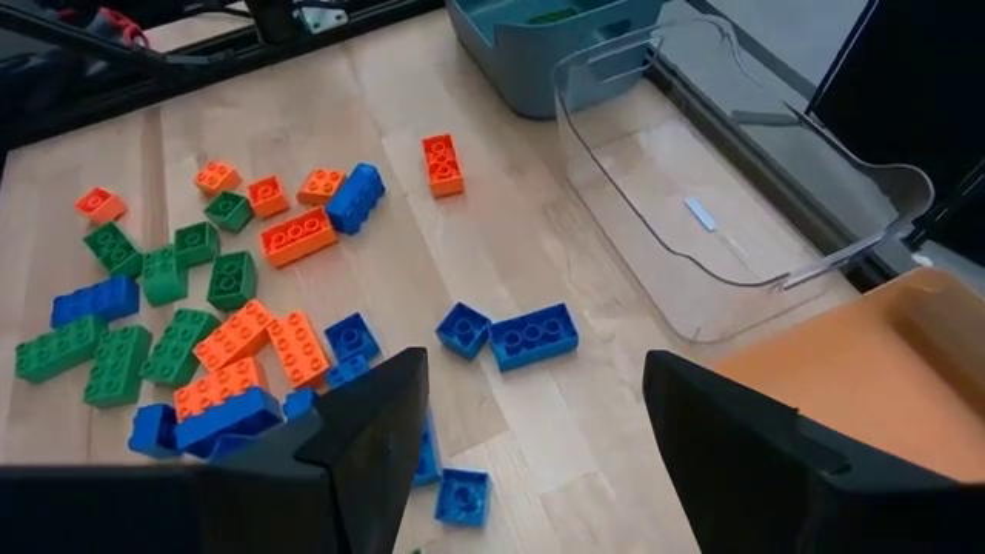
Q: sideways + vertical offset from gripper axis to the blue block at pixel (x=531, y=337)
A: Right 0.017 m; down 0.124 m.
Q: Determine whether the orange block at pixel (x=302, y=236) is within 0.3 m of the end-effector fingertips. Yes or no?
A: No.
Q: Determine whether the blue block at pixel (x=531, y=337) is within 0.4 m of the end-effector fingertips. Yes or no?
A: Yes.
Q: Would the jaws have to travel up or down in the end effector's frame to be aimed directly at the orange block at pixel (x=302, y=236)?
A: Down.
